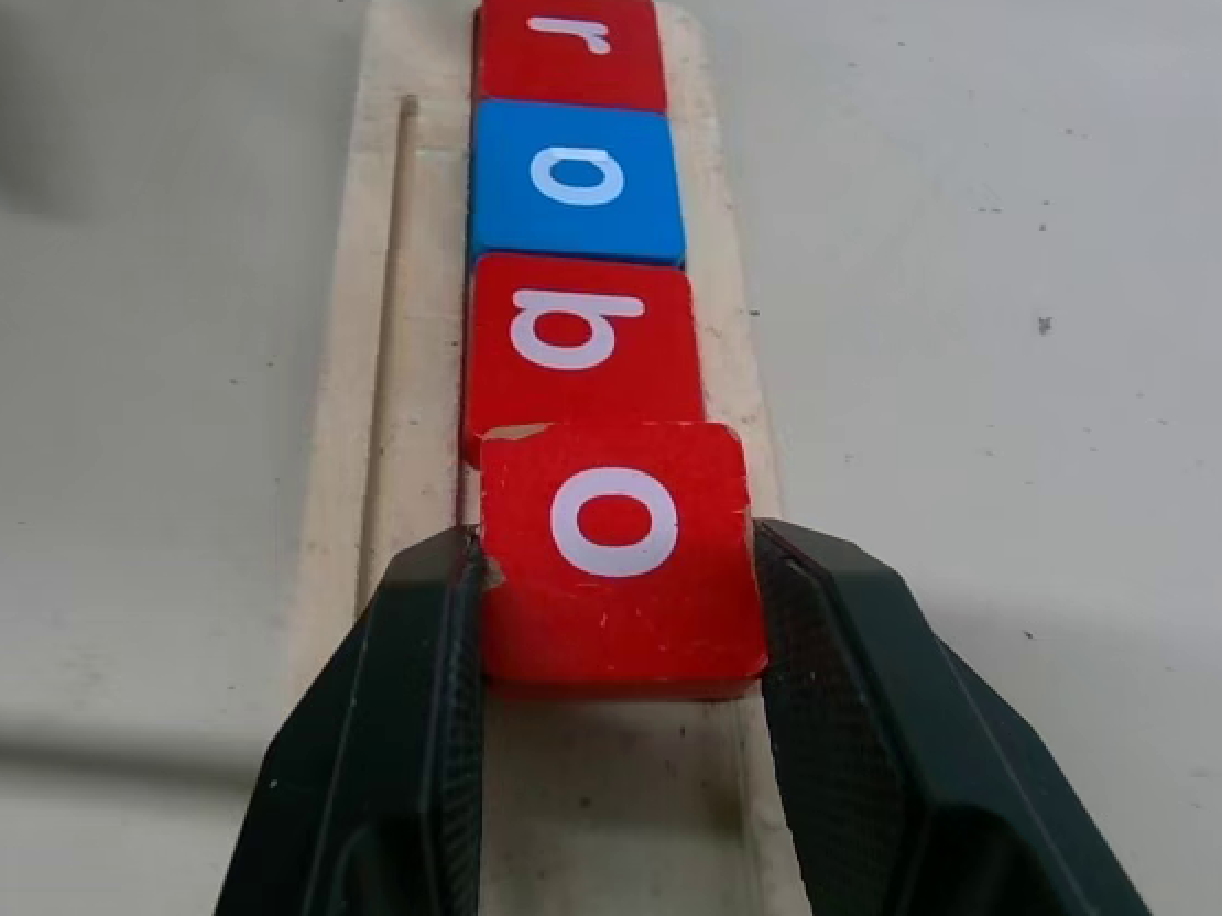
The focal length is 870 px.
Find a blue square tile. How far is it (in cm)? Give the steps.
Pixel: (571, 179)
Edges: (471, 180), (676, 184)
Size in pixels = √((676 - 471)² + (184 - 180)²) = 205 px
Real size ≈ 3.2 cm
Depth = focal length × real size / size in pixels = 870 × 3.2 / 205 = 13.6 cm
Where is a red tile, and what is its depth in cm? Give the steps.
Pixel: (624, 593)
Edges: (624, 426), (624, 696)
Size in pixels = 696 - 426 = 270 px
Real size ≈ 3.1 cm
Depth = focal length × real size / size in pixels = 870 × 3.1 / 270 = 10.0 cm
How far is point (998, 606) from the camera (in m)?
0.12
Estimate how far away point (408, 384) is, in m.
0.12
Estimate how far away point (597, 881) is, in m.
0.10
